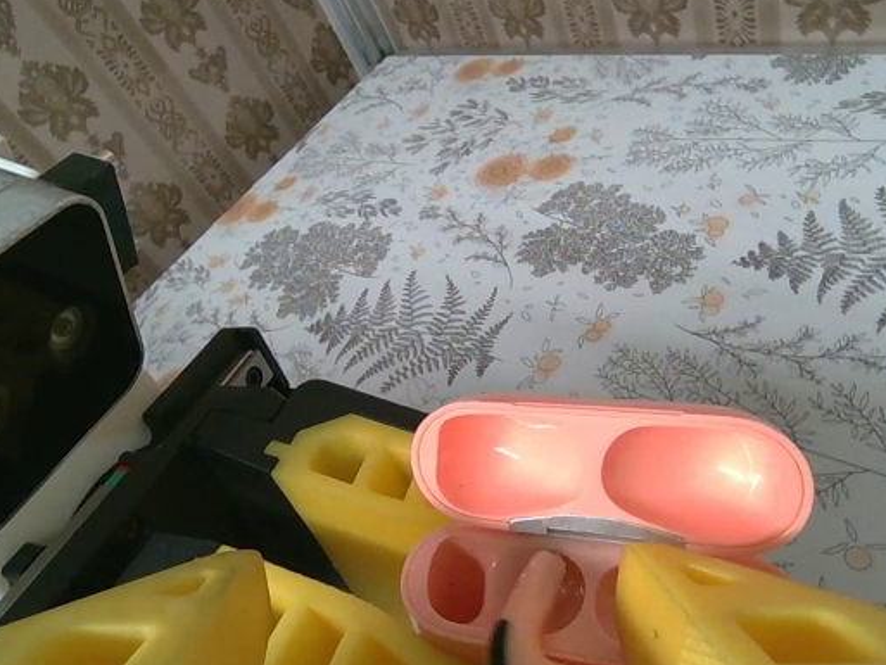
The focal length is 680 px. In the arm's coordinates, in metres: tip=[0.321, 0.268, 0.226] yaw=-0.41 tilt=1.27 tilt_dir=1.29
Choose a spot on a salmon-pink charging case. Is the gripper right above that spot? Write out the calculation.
Salmon-pink charging case: pixel (588, 479)
Where the gripper would land: (477, 614)
Offset right in the picture ≈ 0.021 m
Offset up in the picture ≈ 0.015 m
Picture right, in the arm's axes = (cos(yaw), sin(yaw)) = (cos(-0.41), sin(-0.41)) = (0.917, -0.399)
Picture up, in the arm's axes = (-sin(yaw), cos(yaw)) = (0.399, 0.917)
Move = offset right × picture right + offset up × picture up = 0.021 × (0.917, -0.399) + 0.015 × (0.399, 0.917) = (0.025, 0.005) m
Target = tip + move = (0.321, 0.268) + (0.025, 0.005) = (0.346, 0.273) m
Distance to move = √(0.025² + 0.005²) = 0.025 m
Lined up (within 0.02 m)? 0.025 ≥ 0.02, so no
